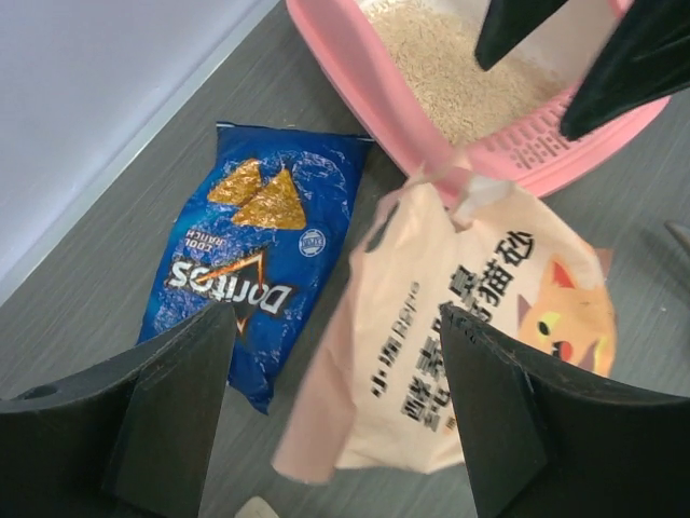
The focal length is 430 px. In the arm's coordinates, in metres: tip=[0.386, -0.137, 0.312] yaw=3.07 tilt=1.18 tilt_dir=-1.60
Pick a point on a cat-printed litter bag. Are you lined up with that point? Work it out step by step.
Cat-printed litter bag: at (504, 259)
Spot straight below the gripper: (352, 337)
Error right in the image ≈ 0.100 m
Error up in the image ≈ 0.061 m
Image right, in the arm's axes = (cos(yaw), sin(yaw)) = (cos(3.07), sin(3.07)) = (-0.997, 0.072)
Image up, in the arm's axes = (-sin(yaw), cos(yaw)) = (-0.072, -0.997)
Move = error right × image right + error up × image up = 0.100 × (-0.997, 0.072) + 0.061 × (-0.072, -0.997) = (-0.104, -0.054) m
Target = tip + move = (0.386, -0.137) + (-0.104, -0.054) = (0.282, -0.191) m
Length of the move = √((-0.104)² + (-0.054)²) = 0.117 m
Lined up (within 0.02 m)? 0.117 ≥ 0.02, so no
